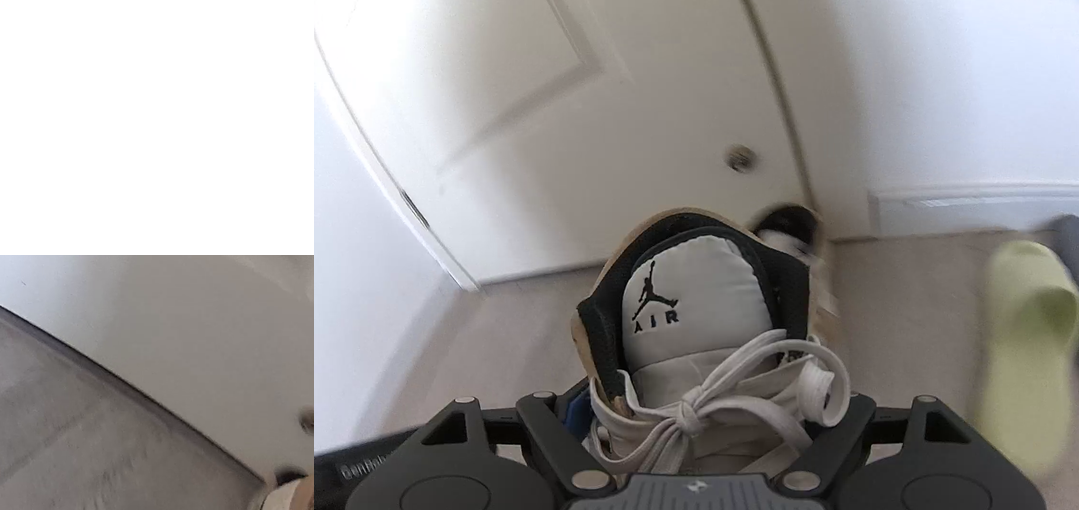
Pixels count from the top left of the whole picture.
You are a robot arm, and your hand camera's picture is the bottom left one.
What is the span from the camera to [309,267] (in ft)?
1.23

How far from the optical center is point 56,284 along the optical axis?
21.25 inches

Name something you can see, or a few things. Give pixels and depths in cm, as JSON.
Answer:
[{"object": "doorstop", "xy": [310, 420], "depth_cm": 44.1}]

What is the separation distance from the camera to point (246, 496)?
19.10 inches

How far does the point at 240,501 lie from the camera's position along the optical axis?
471mm

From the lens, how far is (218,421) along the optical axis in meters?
0.51

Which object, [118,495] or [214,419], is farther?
[214,419]

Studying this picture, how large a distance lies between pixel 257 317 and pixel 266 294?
32 millimetres

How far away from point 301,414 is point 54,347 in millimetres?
394

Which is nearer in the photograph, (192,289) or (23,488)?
(23,488)

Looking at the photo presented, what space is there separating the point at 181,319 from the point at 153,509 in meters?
0.24

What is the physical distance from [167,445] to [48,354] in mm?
240

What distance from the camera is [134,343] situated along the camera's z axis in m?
0.52

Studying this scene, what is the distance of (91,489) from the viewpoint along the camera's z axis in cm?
39.0

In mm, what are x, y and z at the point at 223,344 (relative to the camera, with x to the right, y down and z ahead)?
(86, -51, 462)

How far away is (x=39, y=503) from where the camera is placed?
349 millimetres

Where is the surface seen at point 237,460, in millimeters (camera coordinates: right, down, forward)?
(122, 112, 521)
